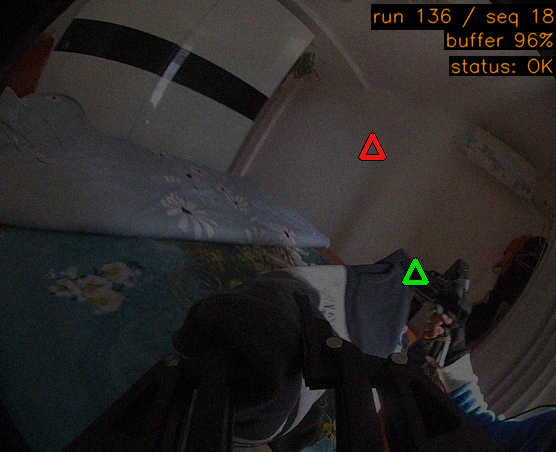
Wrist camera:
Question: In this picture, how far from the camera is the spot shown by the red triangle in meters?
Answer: 2.16

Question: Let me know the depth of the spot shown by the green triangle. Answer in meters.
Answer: 0.36

